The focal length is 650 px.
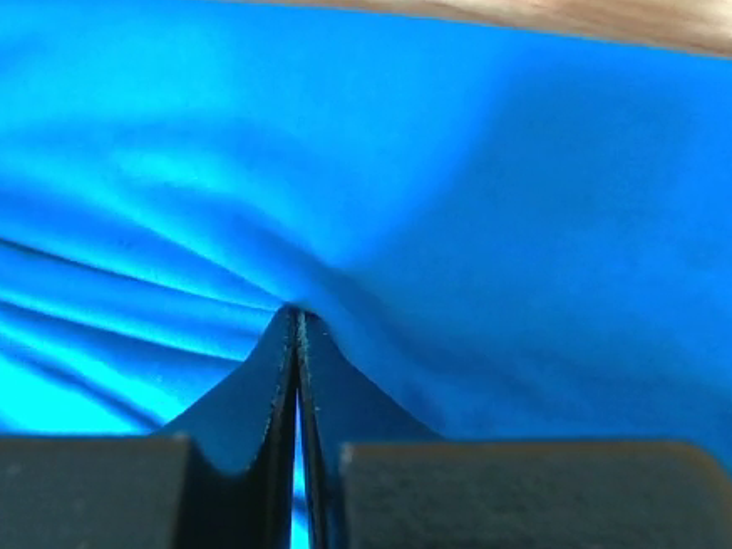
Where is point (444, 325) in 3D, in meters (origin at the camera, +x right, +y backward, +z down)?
(0.015, -0.130, 0.010)

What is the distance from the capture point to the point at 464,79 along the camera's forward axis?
106mm

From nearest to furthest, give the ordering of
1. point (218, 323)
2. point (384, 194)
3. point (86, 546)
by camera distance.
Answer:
point (86, 546)
point (384, 194)
point (218, 323)

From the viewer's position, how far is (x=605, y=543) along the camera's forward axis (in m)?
0.033

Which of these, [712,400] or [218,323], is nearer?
[712,400]

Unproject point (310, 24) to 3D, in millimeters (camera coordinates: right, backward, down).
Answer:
(-10, -110, -43)

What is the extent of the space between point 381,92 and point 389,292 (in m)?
0.039

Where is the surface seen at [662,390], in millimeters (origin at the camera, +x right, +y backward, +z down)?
(53, -124, 21)

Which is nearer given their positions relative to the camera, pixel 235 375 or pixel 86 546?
pixel 86 546

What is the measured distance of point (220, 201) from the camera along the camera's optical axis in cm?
13.2

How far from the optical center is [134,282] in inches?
5.98

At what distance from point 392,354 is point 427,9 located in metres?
0.068

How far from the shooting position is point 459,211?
0.386 feet

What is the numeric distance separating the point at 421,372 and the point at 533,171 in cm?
4.9

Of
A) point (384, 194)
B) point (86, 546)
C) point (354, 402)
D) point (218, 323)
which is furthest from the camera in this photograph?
point (218, 323)

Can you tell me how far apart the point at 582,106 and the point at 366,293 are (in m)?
0.054

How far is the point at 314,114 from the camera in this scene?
0.386 ft

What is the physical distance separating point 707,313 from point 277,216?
0.079 metres

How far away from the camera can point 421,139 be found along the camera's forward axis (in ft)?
0.371

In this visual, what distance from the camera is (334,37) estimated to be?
110 millimetres

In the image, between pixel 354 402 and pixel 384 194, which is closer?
pixel 354 402

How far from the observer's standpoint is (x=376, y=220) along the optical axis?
0.404 feet
